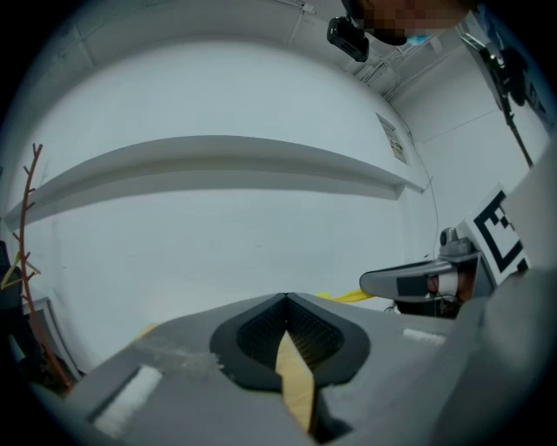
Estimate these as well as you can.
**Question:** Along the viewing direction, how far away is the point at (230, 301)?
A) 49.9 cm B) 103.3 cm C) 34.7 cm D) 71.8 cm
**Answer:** A

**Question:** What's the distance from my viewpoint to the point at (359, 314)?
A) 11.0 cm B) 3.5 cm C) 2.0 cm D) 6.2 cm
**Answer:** D

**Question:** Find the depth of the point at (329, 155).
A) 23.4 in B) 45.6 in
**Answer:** A

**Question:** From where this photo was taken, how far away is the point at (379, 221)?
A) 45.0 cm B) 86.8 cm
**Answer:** B

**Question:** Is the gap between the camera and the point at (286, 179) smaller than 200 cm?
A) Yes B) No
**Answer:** A

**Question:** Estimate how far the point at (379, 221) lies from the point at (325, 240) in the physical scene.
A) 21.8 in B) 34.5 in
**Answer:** A

